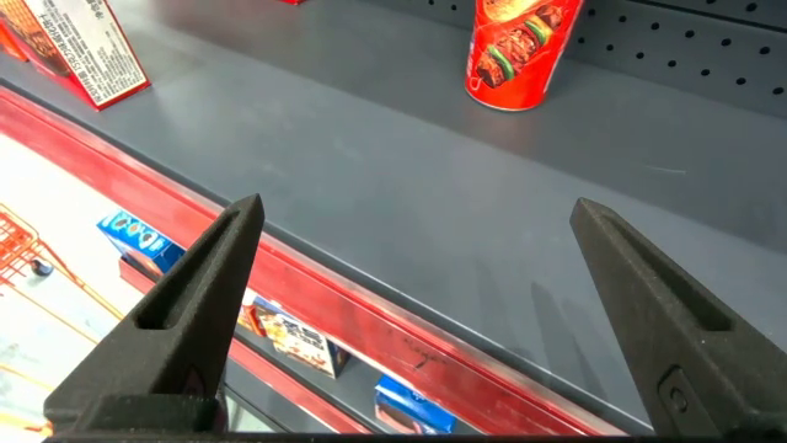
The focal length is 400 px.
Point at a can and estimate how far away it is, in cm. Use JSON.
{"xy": [523, 26], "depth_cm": 28.5}
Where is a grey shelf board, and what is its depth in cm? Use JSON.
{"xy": [304, 108], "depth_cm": 33.1}
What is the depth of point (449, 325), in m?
0.212
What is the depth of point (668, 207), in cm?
27.1
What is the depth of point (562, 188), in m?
0.279
